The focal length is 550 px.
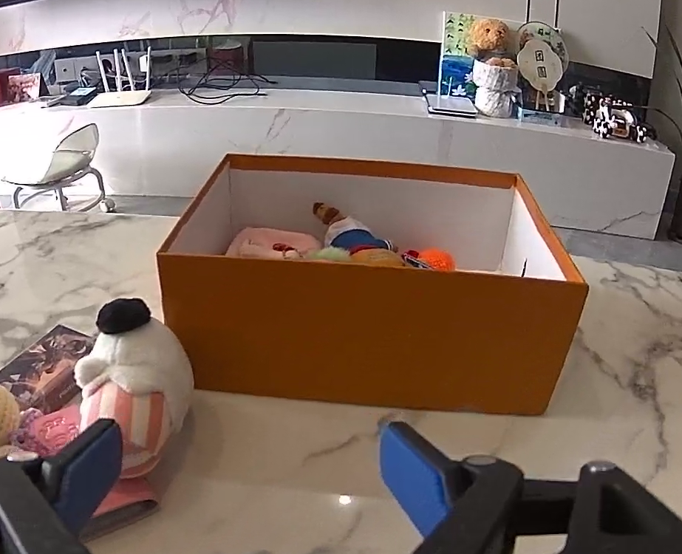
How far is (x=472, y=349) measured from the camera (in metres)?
0.38

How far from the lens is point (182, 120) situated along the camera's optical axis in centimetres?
157.9

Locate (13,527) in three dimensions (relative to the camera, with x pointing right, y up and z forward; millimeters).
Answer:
(-43, -34, 60)

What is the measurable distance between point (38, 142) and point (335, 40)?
1.03m

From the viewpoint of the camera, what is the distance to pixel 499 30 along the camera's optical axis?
151.5 centimetres

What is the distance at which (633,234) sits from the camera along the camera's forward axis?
1655 millimetres

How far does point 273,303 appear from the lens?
1.196 feet

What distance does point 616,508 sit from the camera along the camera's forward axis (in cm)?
7.9

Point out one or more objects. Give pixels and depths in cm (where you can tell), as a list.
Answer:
- dark picture box (44,366): 38.0 cm
- orange box (367,340): 37.5 cm
- pink card wallet (122,499)

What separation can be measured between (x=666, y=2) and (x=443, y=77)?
0.89 metres

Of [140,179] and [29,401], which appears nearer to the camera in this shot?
[29,401]

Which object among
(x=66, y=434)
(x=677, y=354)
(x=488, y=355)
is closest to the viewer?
(x=66, y=434)

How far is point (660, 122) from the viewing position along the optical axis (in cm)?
168.9

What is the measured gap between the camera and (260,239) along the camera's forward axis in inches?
21.24

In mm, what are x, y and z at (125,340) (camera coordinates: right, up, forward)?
(-129, -38, 315)

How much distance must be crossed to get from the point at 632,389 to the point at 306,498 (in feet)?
0.99

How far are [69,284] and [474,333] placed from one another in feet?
1.33

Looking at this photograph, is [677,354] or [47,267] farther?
[47,267]
